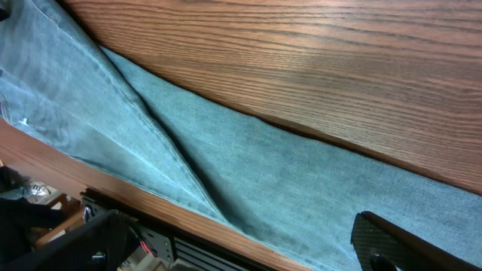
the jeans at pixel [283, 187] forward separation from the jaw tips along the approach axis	168mm
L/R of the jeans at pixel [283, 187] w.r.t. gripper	right
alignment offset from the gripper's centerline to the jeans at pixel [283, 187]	right: 52mm, down: 107mm
